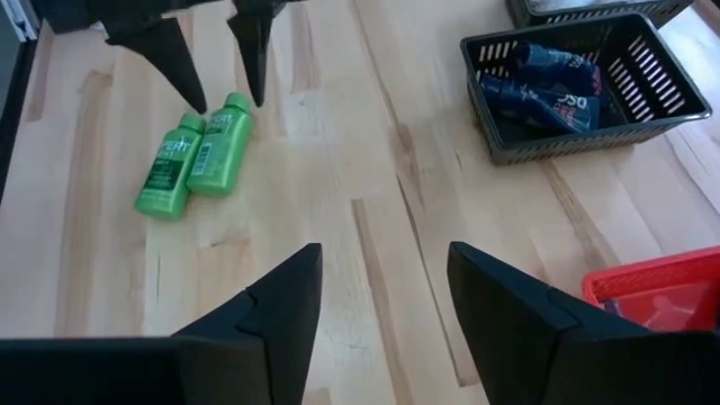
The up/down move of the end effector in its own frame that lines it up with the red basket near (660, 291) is 93 millimeters down.
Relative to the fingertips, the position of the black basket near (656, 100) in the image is higher.
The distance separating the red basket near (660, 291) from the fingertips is 252 millimeters.
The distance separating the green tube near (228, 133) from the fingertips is 254 millimeters.
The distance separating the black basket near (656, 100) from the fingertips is 308 millimeters.
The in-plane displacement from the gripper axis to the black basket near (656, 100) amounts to 228 millimeters right and 29 millimeters up.
